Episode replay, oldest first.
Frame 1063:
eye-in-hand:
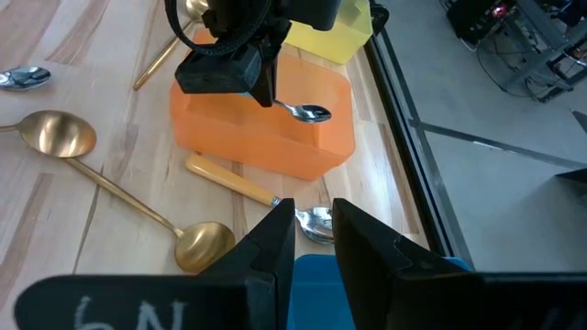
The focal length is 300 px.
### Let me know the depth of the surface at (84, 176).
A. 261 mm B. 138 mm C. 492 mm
A. 261 mm

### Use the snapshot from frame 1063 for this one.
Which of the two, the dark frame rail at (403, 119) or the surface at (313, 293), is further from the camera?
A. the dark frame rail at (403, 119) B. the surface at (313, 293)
A. the dark frame rail at (403, 119)

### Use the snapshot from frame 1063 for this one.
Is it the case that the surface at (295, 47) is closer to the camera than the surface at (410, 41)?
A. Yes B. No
A. Yes

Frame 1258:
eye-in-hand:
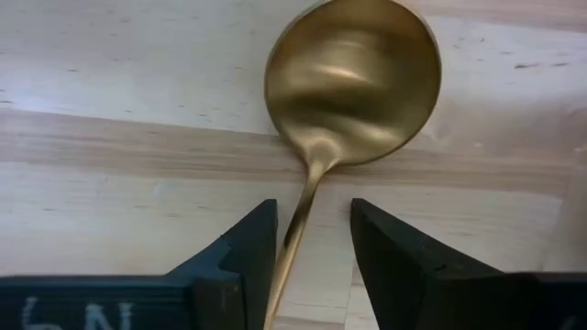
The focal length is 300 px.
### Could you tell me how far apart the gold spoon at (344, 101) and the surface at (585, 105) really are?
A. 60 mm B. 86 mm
B. 86 mm

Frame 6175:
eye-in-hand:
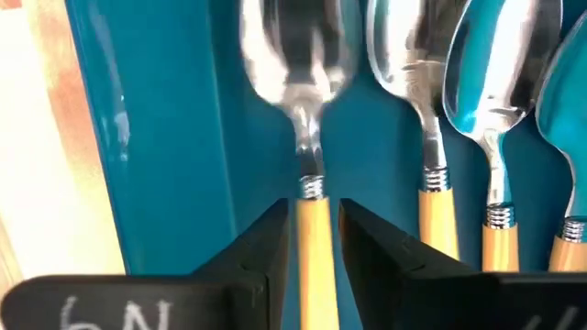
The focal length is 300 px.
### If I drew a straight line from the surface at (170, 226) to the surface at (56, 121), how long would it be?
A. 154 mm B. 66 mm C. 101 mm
C. 101 mm

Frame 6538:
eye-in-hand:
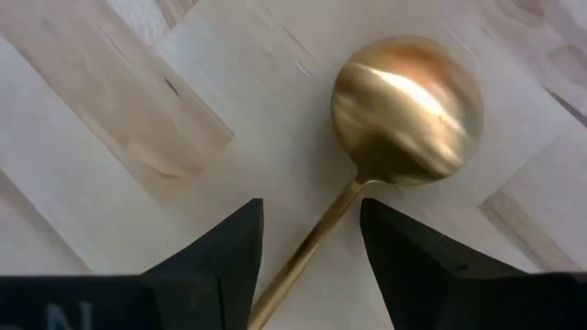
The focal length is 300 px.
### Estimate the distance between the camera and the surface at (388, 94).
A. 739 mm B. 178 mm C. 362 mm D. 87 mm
D. 87 mm

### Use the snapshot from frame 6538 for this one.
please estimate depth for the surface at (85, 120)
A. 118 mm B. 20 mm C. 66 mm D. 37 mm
A. 118 mm

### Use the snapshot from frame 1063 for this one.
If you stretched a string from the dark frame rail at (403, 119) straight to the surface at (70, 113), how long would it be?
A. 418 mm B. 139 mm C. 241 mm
A. 418 mm

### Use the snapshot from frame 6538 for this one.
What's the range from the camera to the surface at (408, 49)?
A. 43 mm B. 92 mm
B. 92 mm

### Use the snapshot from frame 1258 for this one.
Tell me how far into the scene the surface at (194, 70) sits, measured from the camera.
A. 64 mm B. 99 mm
B. 99 mm

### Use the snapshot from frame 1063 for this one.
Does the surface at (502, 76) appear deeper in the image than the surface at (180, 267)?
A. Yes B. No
A. Yes

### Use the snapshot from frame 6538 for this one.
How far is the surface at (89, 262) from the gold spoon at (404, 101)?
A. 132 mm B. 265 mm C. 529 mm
A. 132 mm

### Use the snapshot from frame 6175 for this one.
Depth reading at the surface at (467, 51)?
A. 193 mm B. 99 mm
B. 99 mm

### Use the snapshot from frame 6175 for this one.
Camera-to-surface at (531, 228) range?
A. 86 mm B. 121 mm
B. 121 mm

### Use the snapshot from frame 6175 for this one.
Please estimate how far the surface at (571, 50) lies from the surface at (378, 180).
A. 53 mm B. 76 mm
B. 76 mm

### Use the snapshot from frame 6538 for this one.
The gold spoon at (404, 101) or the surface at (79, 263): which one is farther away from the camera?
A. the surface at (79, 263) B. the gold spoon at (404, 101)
A. the surface at (79, 263)

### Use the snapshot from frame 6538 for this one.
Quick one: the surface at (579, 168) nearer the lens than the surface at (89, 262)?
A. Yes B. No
A. Yes

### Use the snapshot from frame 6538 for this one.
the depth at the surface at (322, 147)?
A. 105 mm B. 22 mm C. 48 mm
A. 105 mm

